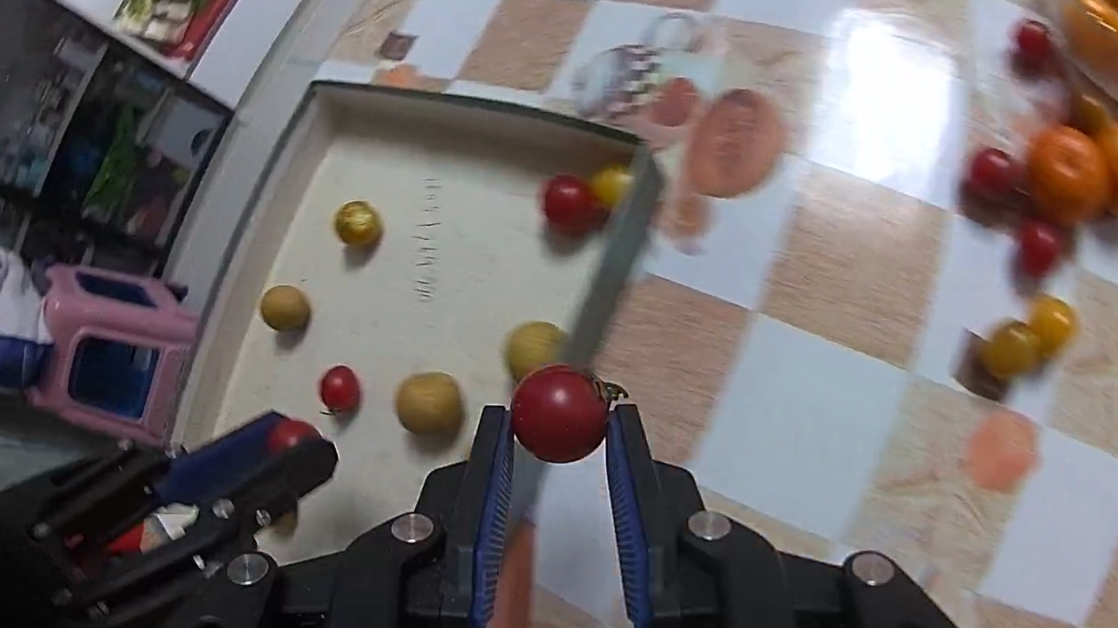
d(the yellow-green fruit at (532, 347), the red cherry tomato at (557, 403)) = 3.3 inches.
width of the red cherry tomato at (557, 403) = 0.8 inches.
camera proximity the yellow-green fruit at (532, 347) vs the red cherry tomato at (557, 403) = The red cherry tomato.
